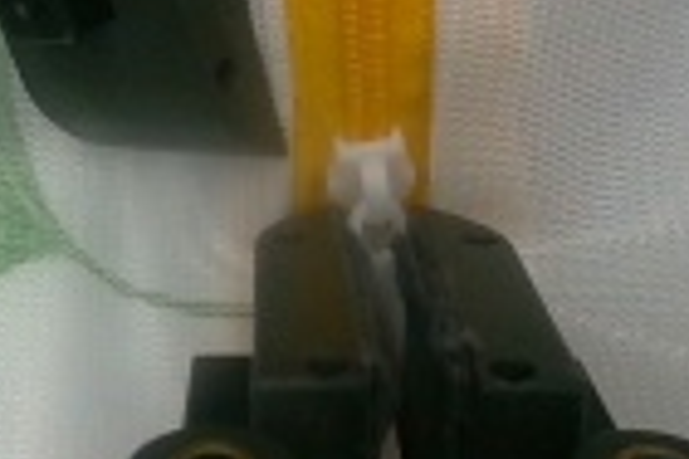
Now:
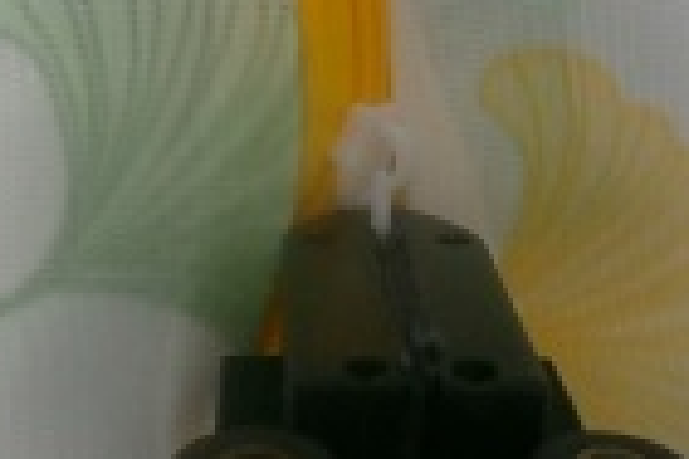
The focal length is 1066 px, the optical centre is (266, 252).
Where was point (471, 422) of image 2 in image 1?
on the gripper
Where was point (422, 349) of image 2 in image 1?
on the gripper
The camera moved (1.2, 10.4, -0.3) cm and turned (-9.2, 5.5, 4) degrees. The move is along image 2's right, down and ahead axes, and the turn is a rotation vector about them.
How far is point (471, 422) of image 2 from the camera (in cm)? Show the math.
Same point in image 1: it moves with the camera, so can't triangulate
Depth: about 7.7 cm
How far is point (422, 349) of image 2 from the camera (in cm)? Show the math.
Same point in image 1: it moves with the camera, so can't triangulate
Depth: about 8.2 cm
